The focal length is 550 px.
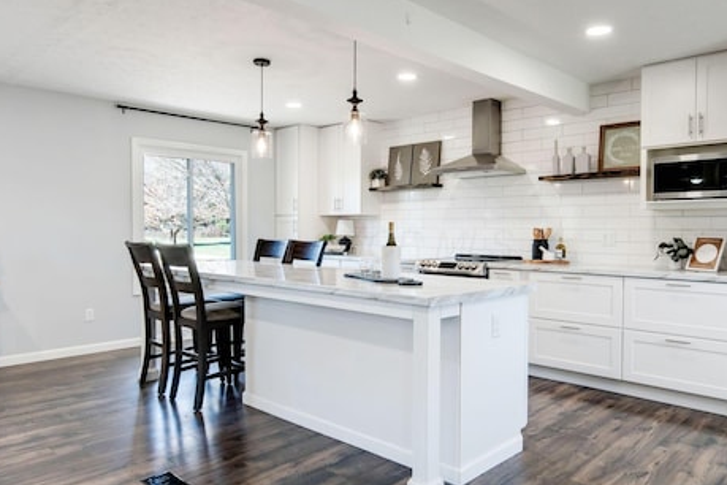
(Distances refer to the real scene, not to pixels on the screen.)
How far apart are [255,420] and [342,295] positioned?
1259 millimetres

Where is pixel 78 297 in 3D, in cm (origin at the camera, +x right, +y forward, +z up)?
(-262, 536, -51)

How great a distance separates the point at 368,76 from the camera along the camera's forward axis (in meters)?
4.42

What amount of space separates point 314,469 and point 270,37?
258 centimetres

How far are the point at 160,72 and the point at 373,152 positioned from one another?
2.54 metres

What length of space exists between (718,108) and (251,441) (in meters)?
3.65

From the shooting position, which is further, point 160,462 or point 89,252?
point 89,252

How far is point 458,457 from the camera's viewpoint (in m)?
2.52

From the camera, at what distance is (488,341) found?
263 cm

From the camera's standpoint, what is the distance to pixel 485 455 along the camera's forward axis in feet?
8.72

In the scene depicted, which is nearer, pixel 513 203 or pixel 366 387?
pixel 366 387

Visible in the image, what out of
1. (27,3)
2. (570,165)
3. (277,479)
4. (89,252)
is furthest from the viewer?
(89,252)

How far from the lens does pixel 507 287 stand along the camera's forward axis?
2696mm

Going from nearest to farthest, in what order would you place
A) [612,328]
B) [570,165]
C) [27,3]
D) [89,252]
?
[27,3], [612,328], [570,165], [89,252]

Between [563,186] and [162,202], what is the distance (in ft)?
13.3

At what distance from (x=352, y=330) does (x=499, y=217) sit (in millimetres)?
2750

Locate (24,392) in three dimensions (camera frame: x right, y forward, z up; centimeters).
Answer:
(-240, 416, -107)

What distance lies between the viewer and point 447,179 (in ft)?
18.6

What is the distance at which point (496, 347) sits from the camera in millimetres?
2685

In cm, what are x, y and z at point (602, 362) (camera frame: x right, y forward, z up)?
(175, 389, -87)

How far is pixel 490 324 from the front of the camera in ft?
8.66

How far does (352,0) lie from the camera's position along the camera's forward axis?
8.85 ft

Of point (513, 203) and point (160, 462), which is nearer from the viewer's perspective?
point (160, 462)
